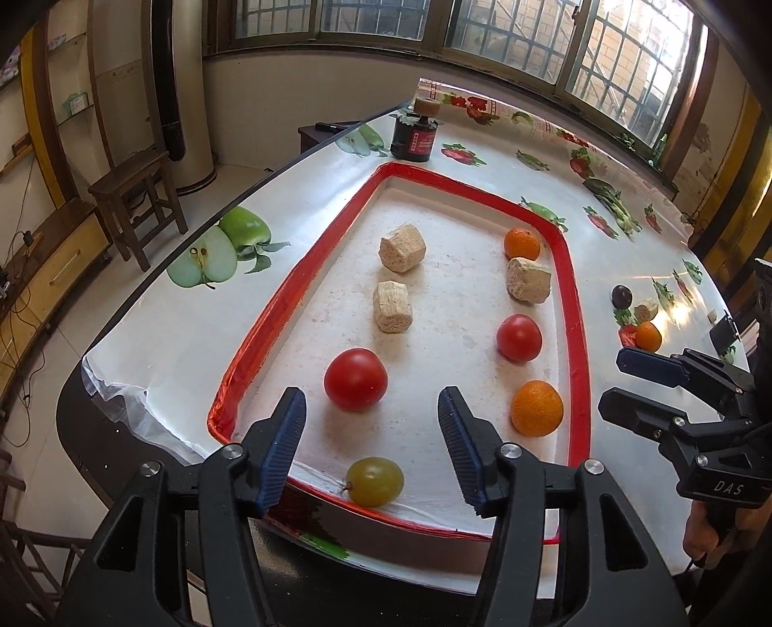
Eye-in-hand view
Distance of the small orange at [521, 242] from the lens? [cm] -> 24.0
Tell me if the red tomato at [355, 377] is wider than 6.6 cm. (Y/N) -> N
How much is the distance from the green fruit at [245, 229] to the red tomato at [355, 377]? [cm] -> 16.0
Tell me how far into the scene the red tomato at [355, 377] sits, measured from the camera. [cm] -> 14.5
